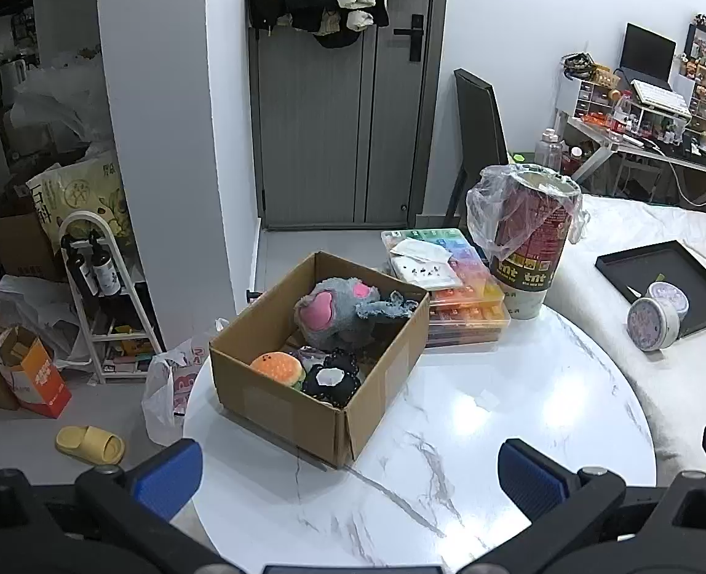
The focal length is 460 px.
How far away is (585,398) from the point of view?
514 millimetres

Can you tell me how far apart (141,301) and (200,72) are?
68.7 centimetres

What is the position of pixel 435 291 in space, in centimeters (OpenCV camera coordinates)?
(10.5, 0.5, 57.8)

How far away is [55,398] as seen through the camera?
1214mm

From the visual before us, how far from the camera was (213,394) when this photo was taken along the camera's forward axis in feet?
1.638

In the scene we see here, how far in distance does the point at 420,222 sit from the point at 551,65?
1.020m

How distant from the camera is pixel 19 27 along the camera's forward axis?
1972 millimetres

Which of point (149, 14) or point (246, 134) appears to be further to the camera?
point (246, 134)

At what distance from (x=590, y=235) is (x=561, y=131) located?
2.680 feet

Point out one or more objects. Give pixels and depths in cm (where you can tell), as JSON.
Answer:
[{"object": "open cardboard box", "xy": [320, 366], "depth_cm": 46.4}, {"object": "red can", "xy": [532, 249], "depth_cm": 57.0}, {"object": "burger plush", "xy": [278, 368]}, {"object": "coloured organiser case", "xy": [456, 298], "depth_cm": 57.5}, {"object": "white marble table", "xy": [480, 453], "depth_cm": 45.0}, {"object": "grey-and-pink plush", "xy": [339, 317], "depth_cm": 49.8}]

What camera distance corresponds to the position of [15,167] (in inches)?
65.07

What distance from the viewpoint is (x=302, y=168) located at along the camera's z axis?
80.58 inches

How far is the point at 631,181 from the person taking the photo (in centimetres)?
207.3

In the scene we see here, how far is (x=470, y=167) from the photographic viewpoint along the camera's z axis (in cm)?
192.2

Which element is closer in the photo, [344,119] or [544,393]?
[544,393]

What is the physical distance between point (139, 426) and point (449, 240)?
3.535ft

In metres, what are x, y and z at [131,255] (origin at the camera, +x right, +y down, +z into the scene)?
(-0.604, -0.099, 1.150)
